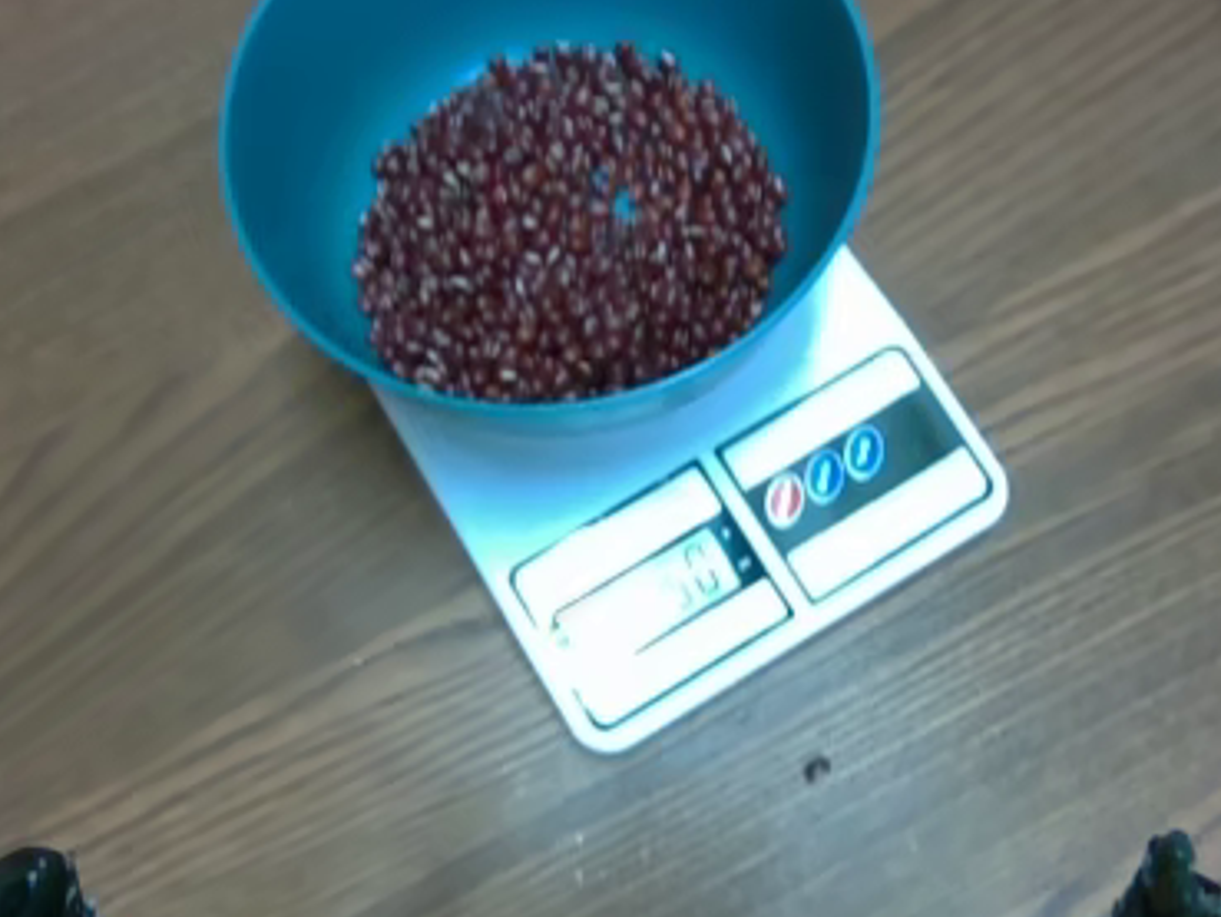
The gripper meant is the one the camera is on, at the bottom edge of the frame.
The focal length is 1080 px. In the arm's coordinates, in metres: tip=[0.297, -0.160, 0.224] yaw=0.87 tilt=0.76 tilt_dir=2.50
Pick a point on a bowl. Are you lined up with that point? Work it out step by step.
Bowl: pixel (309, 67)
Spot straight below the gripper: (648, 885)
Gap right in the image ≈ -0.092 m
Gap up in the image ≈ 0.216 m
Image right, in the arm's axes = (cos(yaw), sin(yaw)) = (cos(0.87), sin(0.87)) = (0.645, 0.764)
Image up, in the arm's axes = (-sin(yaw), cos(yaw)) = (-0.764, 0.645)
Move = gap right × image right + gap up × image up = -0.092 × (0.645, 0.764) + 0.216 × (-0.764, 0.645) = (-0.224, 0.069) m
New position = tip + move = (0.297, -0.160) + (-0.224, 0.069) = (0.073, -0.091) m
Distance to move = √((-0.224)² + 0.069²) = 0.234 m
Lined up (within 0.02 m)? 0.234 ≥ 0.02, so no
